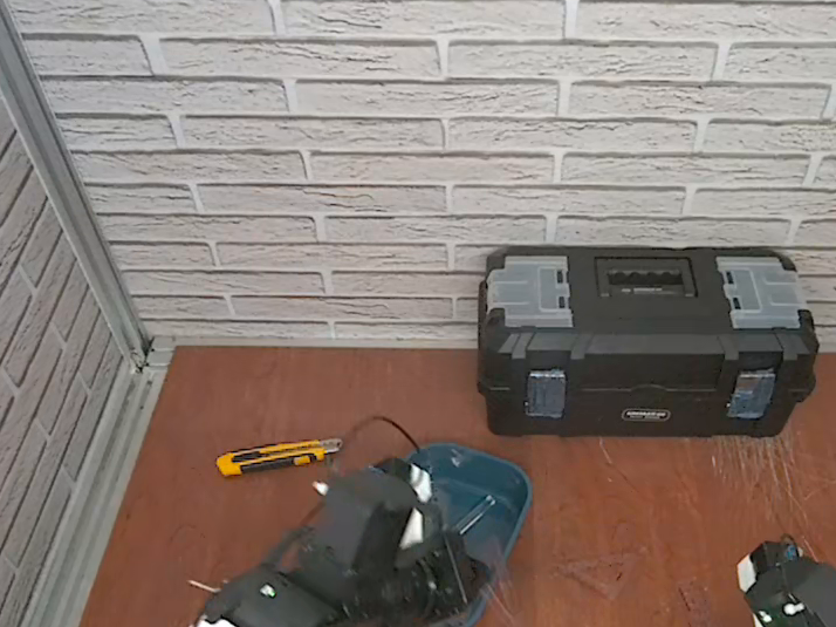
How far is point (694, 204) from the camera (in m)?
1.090
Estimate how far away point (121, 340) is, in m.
1.225
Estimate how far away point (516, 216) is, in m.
1.104
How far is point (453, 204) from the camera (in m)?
1.089
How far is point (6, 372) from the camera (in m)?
0.947
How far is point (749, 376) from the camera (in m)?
1.020
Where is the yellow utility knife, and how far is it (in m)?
(299, 452), 1.093 m
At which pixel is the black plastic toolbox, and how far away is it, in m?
(574, 341), 1.002 m
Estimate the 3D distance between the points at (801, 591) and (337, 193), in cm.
76.6
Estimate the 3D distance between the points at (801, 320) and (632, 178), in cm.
27.1
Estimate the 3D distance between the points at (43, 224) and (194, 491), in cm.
37.1
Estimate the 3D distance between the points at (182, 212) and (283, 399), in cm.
27.4
